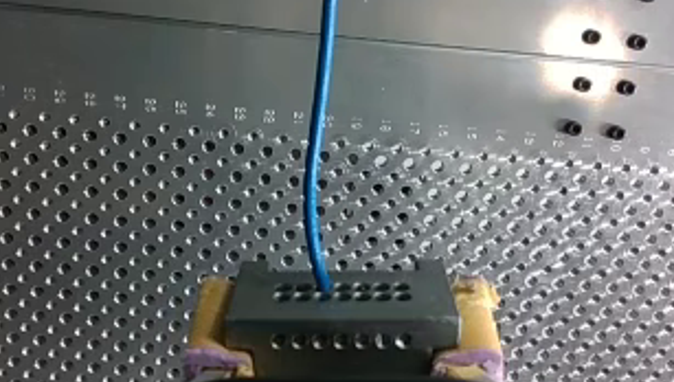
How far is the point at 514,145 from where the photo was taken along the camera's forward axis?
1.497 ft

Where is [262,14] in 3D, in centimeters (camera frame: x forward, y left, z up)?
(42.9, 4.8, 11.4)

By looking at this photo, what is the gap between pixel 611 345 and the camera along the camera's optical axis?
1.654ft

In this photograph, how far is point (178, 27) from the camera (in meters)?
0.432

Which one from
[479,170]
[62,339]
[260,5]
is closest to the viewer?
[260,5]

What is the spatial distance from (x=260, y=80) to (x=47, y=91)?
5.57 inches

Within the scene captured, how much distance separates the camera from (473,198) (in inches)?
18.38

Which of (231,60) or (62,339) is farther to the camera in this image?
(62,339)

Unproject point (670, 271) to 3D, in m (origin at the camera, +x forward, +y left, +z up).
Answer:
(0.485, -0.244, -0.059)

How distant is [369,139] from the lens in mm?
454

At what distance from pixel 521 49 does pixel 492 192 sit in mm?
99

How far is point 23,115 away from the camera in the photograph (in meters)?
0.446

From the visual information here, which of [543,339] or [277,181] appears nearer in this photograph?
[277,181]

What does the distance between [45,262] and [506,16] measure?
1.189 ft

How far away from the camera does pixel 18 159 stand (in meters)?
0.455

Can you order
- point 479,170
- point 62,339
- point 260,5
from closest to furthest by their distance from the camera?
1. point 260,5
2. point 479,170
3. point 62,339

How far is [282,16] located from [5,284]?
279mm

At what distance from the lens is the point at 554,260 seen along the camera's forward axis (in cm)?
48.1

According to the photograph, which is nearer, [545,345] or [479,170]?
[479,170]

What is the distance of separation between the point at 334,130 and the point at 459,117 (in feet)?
0.281

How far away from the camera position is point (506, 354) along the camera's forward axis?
0.504 m

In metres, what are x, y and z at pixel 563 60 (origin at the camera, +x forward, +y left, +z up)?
(0.441, -0.150, 0.086)

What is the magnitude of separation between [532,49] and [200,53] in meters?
0.218
